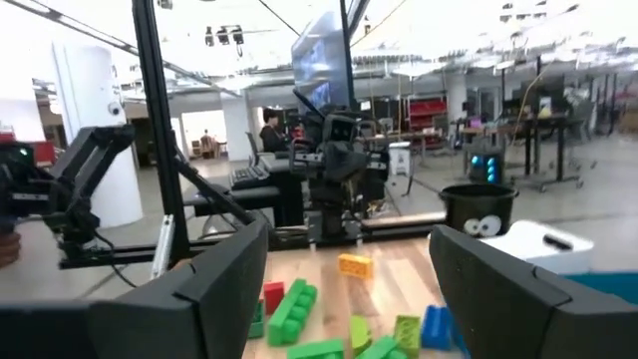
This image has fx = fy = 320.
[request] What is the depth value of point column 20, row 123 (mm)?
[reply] 3982
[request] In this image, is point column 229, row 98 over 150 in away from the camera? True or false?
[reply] true
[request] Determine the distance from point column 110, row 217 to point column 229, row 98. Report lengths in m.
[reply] 2.30
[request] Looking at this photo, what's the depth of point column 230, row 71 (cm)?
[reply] 485
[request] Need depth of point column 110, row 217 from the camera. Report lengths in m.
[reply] 4.07
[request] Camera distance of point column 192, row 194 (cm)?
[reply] 108
